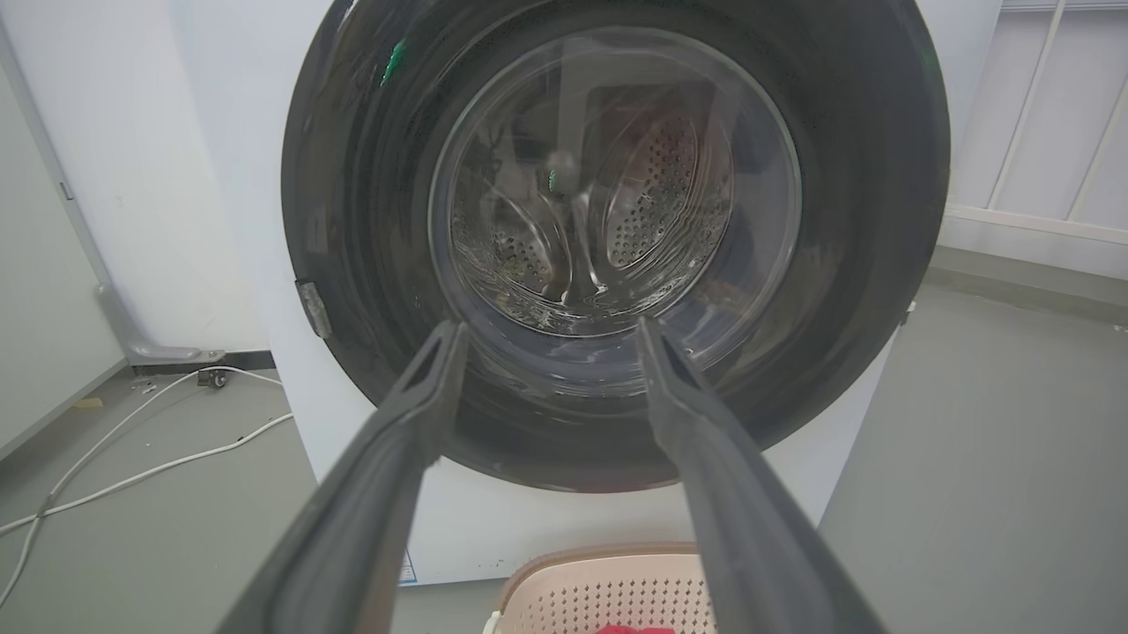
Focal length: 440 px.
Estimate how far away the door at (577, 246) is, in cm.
33.5
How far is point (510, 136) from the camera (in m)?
0.349
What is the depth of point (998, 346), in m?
1.059
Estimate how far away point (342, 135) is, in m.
0.291
